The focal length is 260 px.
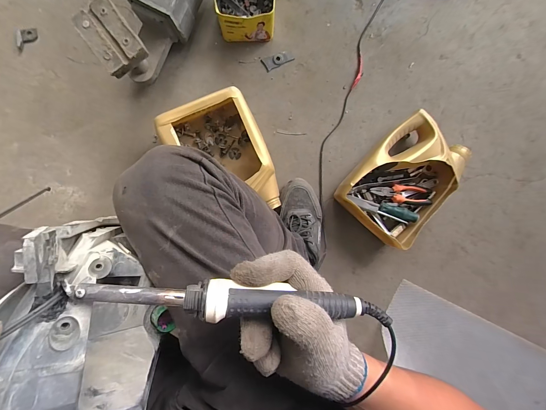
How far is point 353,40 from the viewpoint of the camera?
0.67 m

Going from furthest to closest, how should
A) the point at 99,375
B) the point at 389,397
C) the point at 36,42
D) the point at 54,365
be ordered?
1. the point at 36,42
2. the point at 389,397
3. the point at 99,375
4. the point at 54,365

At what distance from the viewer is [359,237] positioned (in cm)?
70.3

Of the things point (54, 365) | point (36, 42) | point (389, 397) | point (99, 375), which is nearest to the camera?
point (54, 365)

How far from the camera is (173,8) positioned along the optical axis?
21.38 inches

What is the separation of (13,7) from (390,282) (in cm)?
119.5

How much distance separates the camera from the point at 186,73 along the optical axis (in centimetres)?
66.1

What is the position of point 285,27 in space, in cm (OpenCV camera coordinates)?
(3.1, -45.3, 66.6)

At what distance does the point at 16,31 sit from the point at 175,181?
0.77 meters

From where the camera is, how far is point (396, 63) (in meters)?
0.68

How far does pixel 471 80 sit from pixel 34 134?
1.14m

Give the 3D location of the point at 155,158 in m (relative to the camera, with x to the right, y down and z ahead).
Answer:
(-0.121, -0.047, 0.268)

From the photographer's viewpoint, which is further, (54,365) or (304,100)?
(304,100)

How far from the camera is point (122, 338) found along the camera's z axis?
0.25 m

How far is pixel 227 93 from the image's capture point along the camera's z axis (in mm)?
561

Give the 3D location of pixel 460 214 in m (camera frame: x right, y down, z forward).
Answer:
(0.522, 0.028, 0.724)

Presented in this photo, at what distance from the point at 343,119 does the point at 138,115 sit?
52.5 cm

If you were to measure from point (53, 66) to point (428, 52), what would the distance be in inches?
37.70

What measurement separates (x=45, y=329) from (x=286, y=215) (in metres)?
0.49

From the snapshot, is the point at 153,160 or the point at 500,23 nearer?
the point at 153,160

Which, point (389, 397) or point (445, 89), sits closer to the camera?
point (389, 397)

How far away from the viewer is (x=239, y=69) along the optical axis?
66.3cm

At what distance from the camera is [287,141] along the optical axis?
677 millimetres
